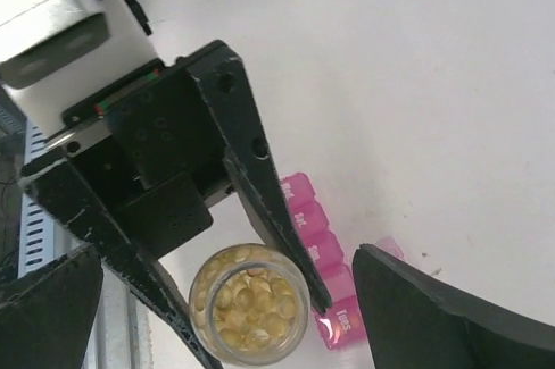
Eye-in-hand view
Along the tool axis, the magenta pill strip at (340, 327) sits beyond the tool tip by 50 mm.
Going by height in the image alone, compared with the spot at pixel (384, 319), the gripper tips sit higher.
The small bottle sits 20 mm from the gripper's fingertips.
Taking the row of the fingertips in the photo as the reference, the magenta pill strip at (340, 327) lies below it.
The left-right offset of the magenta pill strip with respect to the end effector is 79 mm right.
